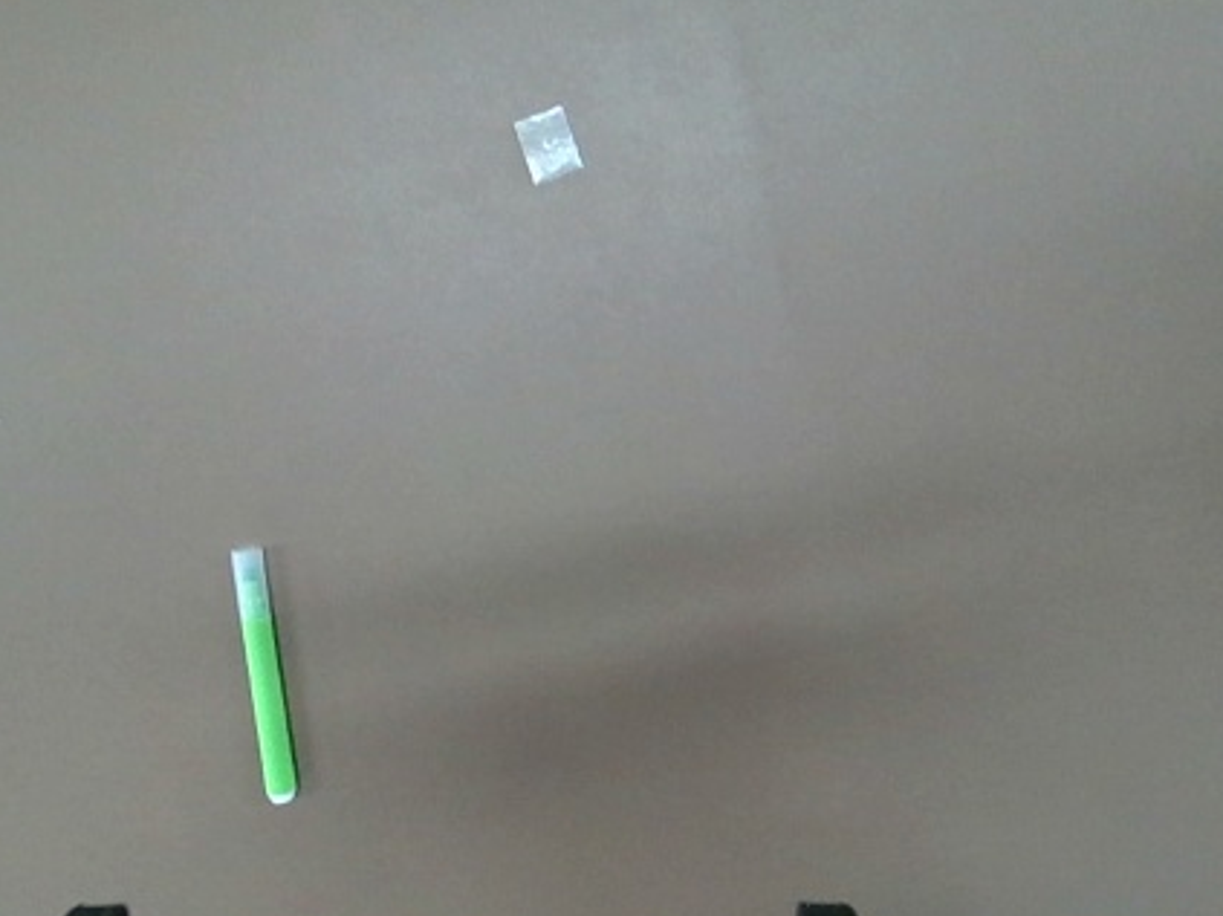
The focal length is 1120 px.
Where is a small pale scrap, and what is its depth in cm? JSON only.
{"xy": [545, 145], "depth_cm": 51.3}
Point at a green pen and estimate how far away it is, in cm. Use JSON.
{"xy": [264, 674], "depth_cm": 55.7}
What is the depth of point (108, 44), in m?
0.52
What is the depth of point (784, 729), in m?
0.55
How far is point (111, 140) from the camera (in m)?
0.53
